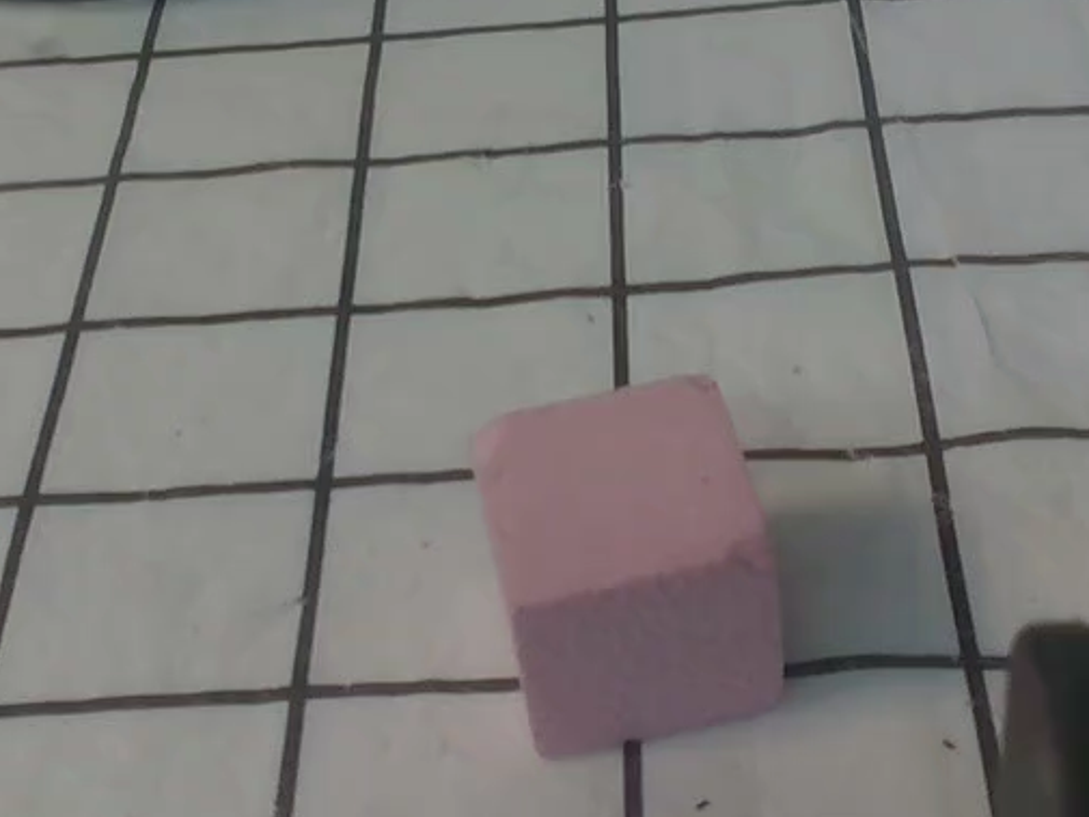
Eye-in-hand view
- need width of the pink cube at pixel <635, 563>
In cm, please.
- The pink cube at pixel <635, 563>: about 3.5 cm.
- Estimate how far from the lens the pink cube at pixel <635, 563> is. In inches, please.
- Roughly 9.8 in from the viewpoint.
